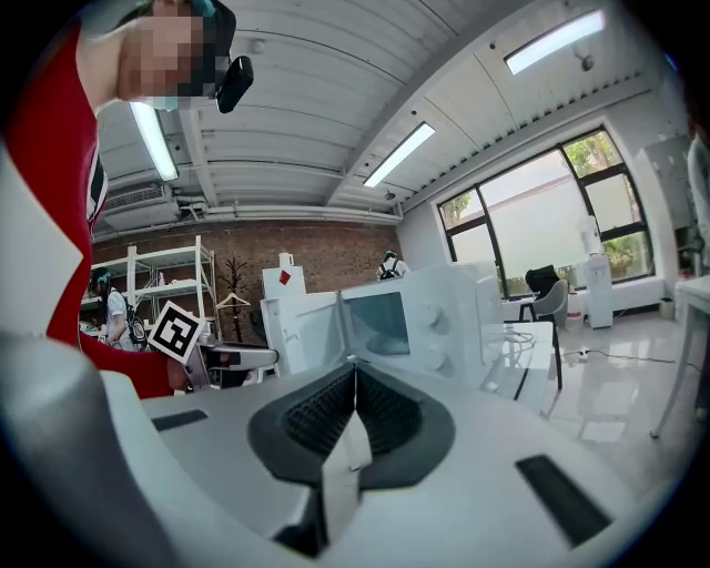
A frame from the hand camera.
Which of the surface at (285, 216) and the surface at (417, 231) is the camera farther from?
The surface at (417, 231).
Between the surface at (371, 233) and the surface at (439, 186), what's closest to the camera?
The surface at (439, 186).
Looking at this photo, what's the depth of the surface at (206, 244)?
2.05m.
